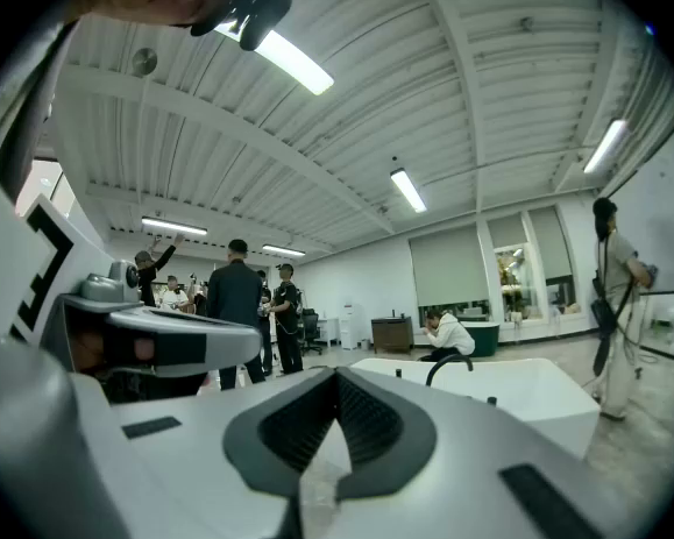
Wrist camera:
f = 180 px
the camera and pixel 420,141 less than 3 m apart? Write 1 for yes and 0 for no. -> 1
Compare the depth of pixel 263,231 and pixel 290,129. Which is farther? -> pixel 263,231
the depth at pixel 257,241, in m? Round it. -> roughly 4.4 m
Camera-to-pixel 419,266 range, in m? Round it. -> roughly 3.9 m
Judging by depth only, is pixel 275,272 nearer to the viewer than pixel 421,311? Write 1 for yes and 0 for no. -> 0
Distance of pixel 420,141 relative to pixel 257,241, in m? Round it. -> roughly 4.1 m
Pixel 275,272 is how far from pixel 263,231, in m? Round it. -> roughly 2.0 m
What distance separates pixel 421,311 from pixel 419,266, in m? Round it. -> roughly 1.0 m
